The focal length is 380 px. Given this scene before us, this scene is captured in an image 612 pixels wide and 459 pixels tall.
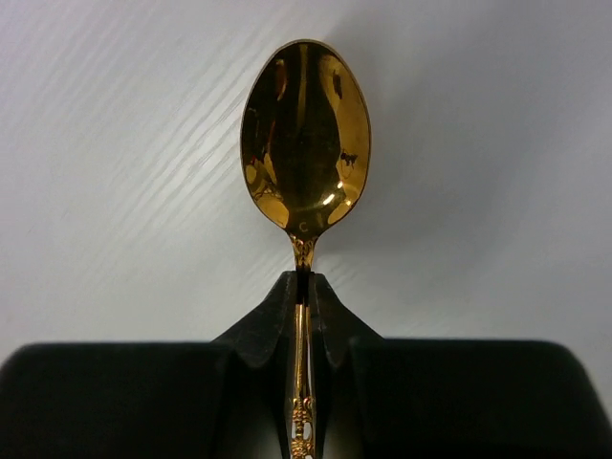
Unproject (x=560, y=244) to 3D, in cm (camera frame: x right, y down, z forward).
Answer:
(10.6, 0.7, 15.3)

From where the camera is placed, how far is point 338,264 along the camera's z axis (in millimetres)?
165

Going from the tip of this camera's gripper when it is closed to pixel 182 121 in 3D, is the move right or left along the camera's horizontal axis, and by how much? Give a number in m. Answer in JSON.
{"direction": "left", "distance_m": 0.047}

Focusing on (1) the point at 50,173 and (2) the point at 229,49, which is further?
(1) the point at 50,173

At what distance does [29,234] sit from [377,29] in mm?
175

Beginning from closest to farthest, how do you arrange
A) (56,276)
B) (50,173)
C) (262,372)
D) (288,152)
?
(262,372)
(288,152)
(50,173)
(56,276)

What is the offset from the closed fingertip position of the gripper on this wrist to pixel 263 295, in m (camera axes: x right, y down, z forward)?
(-0.018, 0.011, 0.026)

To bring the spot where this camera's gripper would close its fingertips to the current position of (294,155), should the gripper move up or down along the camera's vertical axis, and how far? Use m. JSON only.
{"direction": "up", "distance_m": 0.042}

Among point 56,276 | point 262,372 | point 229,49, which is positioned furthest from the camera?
point 56,276

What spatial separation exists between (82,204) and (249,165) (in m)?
0.096

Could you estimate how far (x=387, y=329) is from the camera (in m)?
0.176

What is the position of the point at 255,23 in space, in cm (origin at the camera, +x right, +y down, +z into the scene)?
(-1.7, -7.2, 13.3)

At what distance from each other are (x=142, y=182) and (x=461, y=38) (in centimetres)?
13.4

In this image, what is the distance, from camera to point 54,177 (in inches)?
6.36

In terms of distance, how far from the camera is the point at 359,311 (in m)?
0.174

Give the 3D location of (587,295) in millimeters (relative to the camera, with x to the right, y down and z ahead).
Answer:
(123, 29, 161)

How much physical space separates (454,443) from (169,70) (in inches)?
5.87

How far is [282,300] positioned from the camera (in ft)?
0.361

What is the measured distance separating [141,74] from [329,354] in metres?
0.128

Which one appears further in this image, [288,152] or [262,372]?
[288,152]

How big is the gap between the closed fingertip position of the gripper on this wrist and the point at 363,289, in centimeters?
3.4

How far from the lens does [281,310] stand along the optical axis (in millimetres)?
103

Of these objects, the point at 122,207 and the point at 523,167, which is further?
the point at 122,207

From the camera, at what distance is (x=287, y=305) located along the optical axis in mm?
109

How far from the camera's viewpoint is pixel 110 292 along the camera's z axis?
18.2 centimetres

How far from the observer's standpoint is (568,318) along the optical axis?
0.166 m

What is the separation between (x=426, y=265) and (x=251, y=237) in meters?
0.077
